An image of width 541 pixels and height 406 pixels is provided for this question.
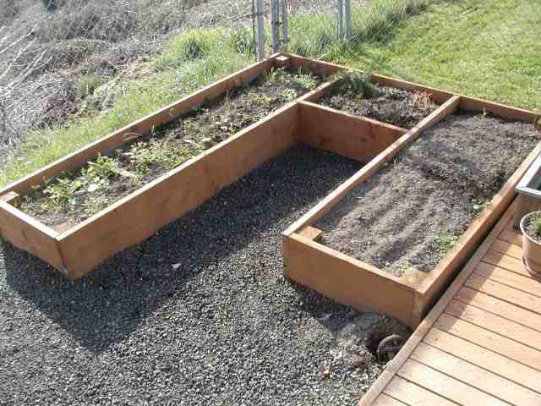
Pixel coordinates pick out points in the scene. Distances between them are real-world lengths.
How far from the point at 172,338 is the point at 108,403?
1.74 feet

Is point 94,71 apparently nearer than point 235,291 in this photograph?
No

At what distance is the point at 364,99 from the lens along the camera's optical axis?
5.51m

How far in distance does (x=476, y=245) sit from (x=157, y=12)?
6.46 m

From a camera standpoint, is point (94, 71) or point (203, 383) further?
point (94, 71)

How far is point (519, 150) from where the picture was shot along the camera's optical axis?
4617 mm

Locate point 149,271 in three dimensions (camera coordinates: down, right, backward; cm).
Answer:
(46, -81, -408)

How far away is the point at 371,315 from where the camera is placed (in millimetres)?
3590

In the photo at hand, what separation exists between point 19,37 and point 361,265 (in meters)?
6.92

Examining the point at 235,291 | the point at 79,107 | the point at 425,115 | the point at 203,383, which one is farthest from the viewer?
the point at 79,107

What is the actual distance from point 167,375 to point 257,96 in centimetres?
300

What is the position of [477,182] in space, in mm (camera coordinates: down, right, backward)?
(-145, 1447, -4262)

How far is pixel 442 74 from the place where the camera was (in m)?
6.64

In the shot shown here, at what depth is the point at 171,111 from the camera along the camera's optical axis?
5277 millimetres

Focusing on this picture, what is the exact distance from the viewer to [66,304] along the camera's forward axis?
3.84m

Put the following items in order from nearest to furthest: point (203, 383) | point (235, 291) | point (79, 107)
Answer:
point (203, 383)
point (235, 291)
point (79, 107)

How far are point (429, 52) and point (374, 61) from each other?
79 centimetres

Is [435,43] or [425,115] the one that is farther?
[435,43]

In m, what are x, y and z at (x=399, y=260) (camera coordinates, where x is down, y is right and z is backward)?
(0.35, 0.78, -3.68)

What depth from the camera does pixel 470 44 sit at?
290 inches

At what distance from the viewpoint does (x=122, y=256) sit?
4.19 meters

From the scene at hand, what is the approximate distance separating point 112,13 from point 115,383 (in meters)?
6.50

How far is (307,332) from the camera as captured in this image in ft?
11.7
